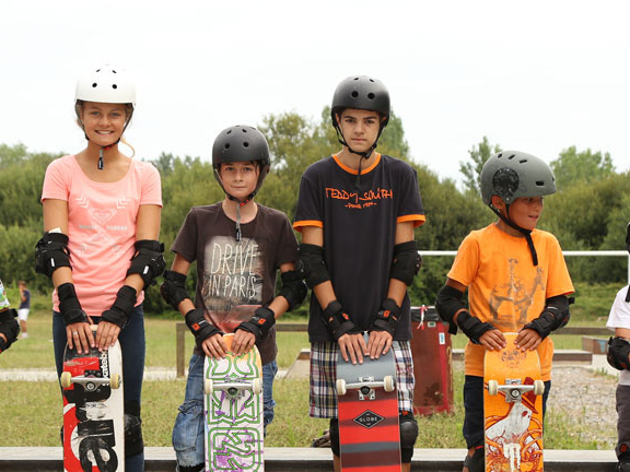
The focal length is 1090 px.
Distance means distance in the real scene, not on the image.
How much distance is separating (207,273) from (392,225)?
806 millimetres

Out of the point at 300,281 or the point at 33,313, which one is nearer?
the point at 300,281

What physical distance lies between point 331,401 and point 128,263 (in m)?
1.03

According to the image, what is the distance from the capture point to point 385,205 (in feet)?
15.1

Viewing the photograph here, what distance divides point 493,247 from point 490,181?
30cm

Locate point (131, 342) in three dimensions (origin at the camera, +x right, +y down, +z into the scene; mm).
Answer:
(-769, 448, 4546)

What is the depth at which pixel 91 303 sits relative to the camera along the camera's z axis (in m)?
4.49

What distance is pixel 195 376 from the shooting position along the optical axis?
461 centimetres

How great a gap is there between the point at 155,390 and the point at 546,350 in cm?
841

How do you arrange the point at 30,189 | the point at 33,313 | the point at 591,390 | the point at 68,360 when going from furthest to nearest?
1. the point at 30,189
2. the point at 33,313
3. the point at 591,390
4. the point at 68,360

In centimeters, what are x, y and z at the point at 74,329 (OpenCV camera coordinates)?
(-97, 38, 439)

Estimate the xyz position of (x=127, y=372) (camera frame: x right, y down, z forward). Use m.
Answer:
(-0.79, 0.57, 4.54)

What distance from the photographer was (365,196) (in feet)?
15.1

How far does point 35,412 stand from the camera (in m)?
10.1

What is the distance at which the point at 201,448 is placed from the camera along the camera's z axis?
449cm

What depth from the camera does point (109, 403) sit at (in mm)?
4400

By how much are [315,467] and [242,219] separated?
1104mm

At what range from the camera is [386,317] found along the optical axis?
4476 mm

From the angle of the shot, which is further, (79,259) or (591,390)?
(591,390)

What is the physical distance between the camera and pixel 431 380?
10351mm

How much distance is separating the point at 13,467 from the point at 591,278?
113ft

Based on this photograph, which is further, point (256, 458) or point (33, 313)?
point (33, 313)

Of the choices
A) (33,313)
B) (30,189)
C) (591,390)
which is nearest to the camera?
(591,390)
